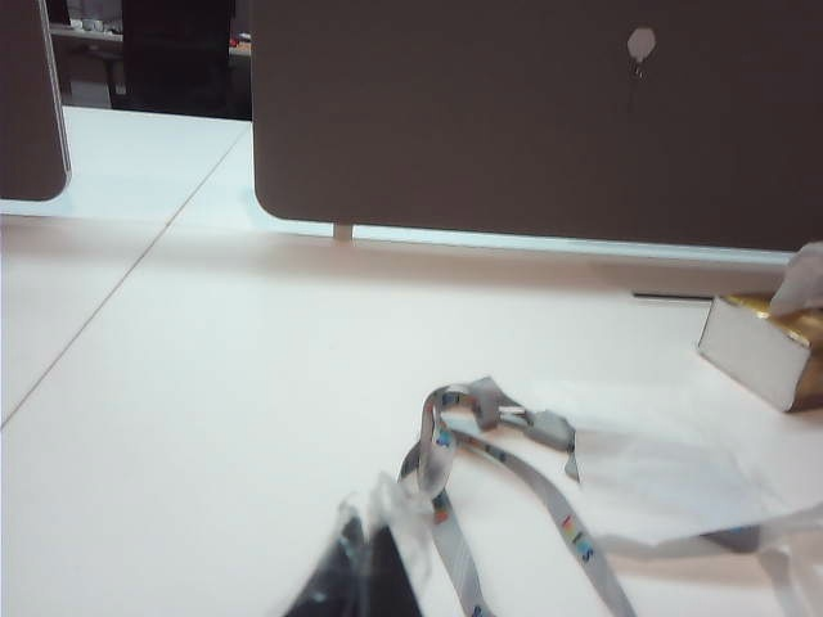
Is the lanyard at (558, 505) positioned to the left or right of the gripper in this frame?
Right
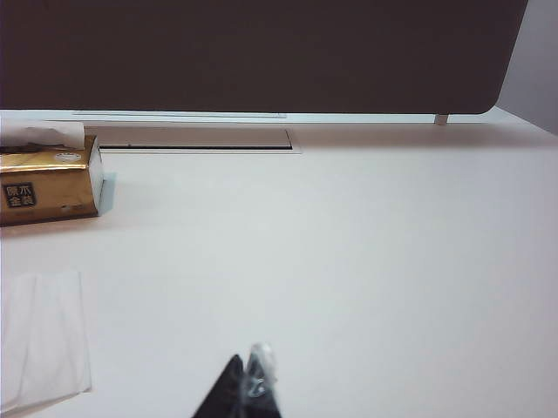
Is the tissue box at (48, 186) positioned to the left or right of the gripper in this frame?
Left
